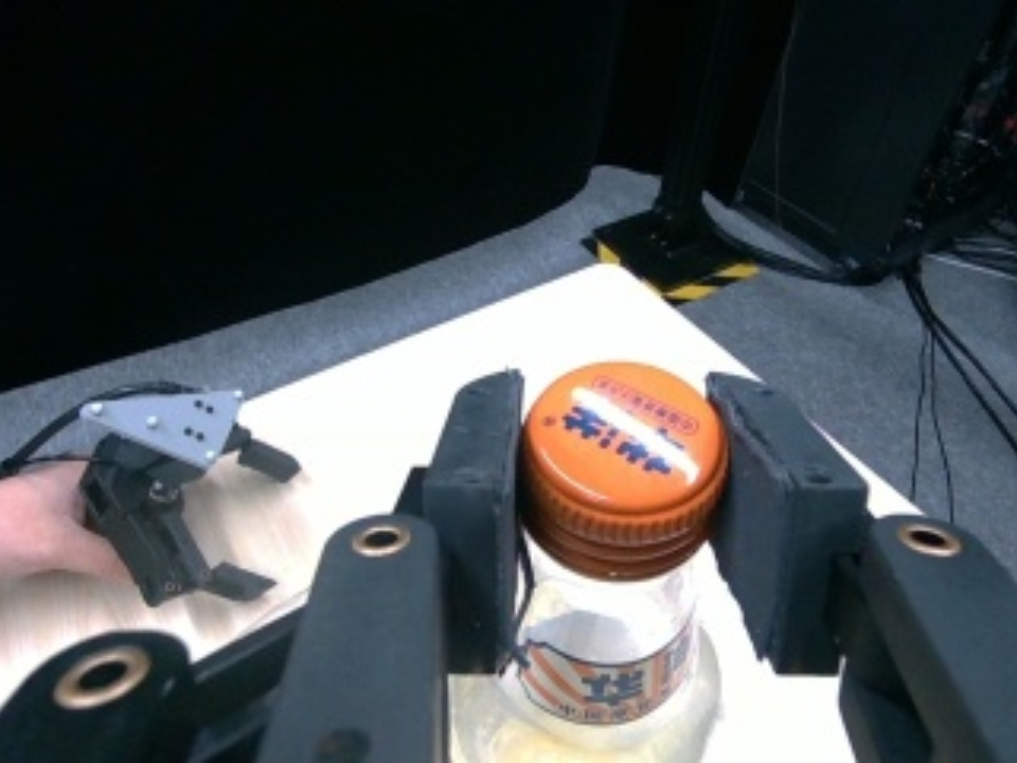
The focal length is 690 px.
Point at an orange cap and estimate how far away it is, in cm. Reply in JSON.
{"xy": [624, 433], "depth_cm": 9.0}
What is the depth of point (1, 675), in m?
0.414
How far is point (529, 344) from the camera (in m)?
0.640
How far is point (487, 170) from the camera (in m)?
1.449
